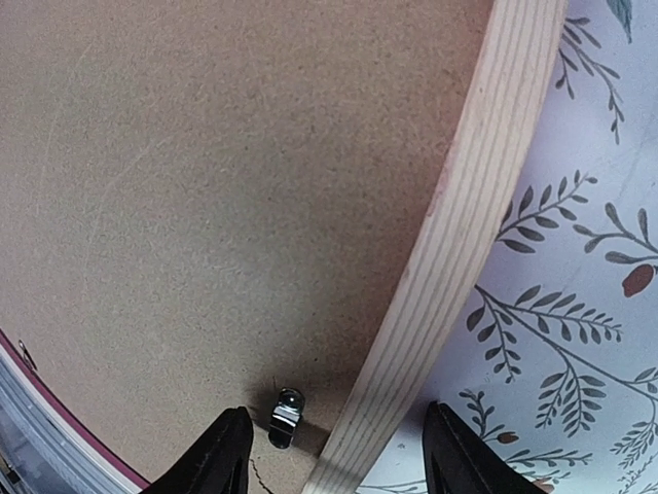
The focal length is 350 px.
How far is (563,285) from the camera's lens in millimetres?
75

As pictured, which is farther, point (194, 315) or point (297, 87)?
point (194, 315)

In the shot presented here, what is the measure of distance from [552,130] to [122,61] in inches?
4.99

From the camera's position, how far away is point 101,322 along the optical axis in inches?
4.64

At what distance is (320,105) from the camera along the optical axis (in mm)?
76

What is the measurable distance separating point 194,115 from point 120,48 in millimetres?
44

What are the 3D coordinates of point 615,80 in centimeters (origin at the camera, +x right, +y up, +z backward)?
(7.0, 4.1, -6.0)

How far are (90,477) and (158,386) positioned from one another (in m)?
0.21

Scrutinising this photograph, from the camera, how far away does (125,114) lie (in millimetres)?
93

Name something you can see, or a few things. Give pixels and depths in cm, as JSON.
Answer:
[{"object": "small metal clip", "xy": [285, 415], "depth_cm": 9.4}]

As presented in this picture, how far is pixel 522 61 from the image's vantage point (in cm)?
5.9

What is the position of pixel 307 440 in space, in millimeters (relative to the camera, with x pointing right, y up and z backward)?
(-7, -63, -100)

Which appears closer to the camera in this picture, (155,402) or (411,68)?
(411,68)

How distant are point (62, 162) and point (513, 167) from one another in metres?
0.15

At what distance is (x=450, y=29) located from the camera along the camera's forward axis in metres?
0.06

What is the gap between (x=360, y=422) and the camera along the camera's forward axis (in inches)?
3.46

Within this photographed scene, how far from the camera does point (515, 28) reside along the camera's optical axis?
0.06 metres
